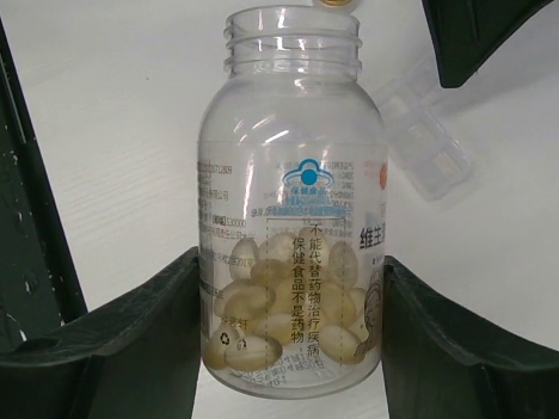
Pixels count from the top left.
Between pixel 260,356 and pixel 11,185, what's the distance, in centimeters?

approximately 33.7 cm

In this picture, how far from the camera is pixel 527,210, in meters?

approximately 0.323 m

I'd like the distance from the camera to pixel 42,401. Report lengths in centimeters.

approximately 5.7 cm

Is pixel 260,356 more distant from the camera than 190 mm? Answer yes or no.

no

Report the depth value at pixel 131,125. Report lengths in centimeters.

approximately 37.2 cm

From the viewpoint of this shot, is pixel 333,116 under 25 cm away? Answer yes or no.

yes

